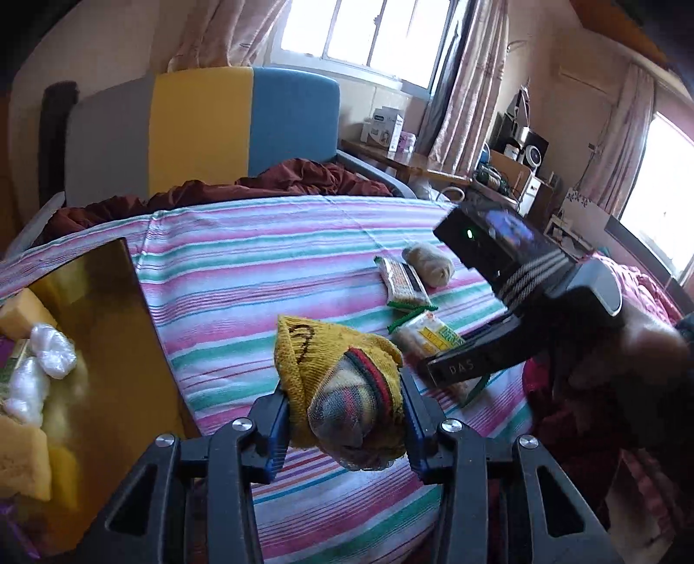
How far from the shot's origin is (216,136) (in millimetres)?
718

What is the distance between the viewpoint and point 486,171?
1.51 m

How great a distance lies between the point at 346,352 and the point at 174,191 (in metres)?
0.51

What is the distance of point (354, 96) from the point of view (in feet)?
3.69

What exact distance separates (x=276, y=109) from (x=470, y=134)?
4.213 feet

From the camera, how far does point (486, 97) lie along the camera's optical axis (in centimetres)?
114.1

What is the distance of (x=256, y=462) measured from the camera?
62mm

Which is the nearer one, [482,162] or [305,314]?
[305,314]

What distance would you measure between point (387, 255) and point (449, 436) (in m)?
0.35

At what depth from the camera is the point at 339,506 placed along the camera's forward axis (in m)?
0.14

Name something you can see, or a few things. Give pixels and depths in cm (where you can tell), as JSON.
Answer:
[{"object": "rolled yellow sock", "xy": [342, 386], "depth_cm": 8.7}, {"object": "gold-lined box", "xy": [100, 329]}, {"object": "striped bed sheet", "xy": [269, 260], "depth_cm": 32.6}, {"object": "colour-block headboard", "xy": [204, 125], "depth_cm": 67.3}, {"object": "dark red blanket", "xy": [242, 187]}]

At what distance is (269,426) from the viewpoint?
7.5cm

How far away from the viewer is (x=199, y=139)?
0.69 meters

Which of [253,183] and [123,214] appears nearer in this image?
[123,214]

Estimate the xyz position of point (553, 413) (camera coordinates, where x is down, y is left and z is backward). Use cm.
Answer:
(11.4, -21.6, -19.6)

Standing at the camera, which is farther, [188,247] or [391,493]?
[188,247]

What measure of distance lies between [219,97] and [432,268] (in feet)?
3.04

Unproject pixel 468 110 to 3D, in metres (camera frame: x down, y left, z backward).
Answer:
(-1.211, -0.775, -1.211)
